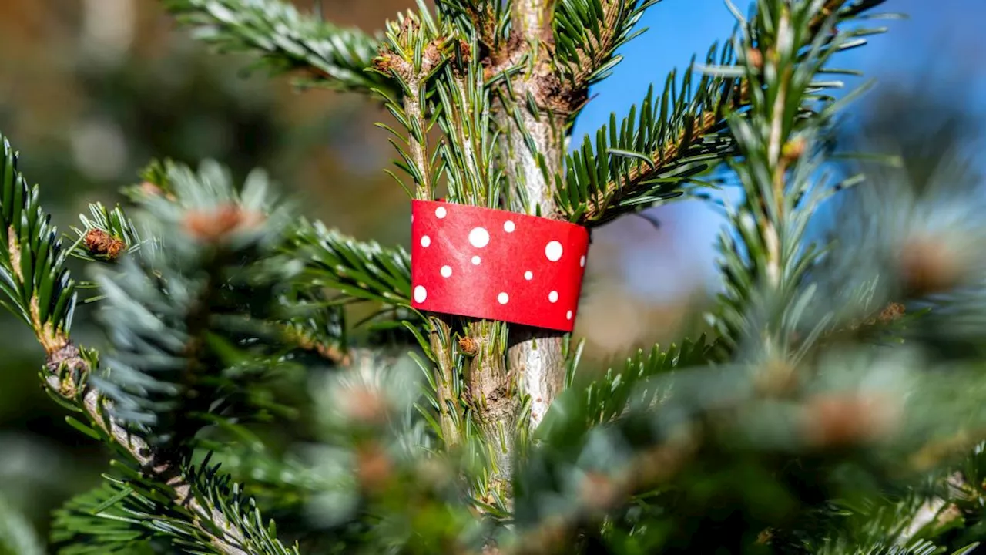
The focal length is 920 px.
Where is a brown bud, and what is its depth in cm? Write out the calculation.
Location: (847, 418)
Edge pixels: (803, 422), (897, 415)
Apparent span = sqrt((897 - 803)^2 + (422 - 415)^2) = 94 px
Actual span: about 2.2 cm
Depth = focal length * actual span / apparent span = 920 * 2.2 / 94 = 21.5 cm
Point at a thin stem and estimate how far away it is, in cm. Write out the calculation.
Location: (493, 399)
Edge pixels: (483, 320), (509, 498)
Apparent span = sqrt((509 - 483)^2 + (498 - 320)^2) = 180 px
Actual span: about 6.4 cm
Depth = focal length * actual span / apparent span = 920 * 6.4 / 180 = 32.7 cm
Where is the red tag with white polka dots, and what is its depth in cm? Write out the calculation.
Location: (496, 264)
Edge pixels: (411, 246), (581, 281)
Apparent span = sqrt((581 - 411)^2 + (281 - 246)^2) = 174 px
Actual span: about 6.1 cm
Depth = focal length * actual span / apparent span = 920 * 6.1 / 174 = 32.3 cm
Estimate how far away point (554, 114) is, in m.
0.375
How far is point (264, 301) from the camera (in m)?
0.260
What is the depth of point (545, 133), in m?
0.375
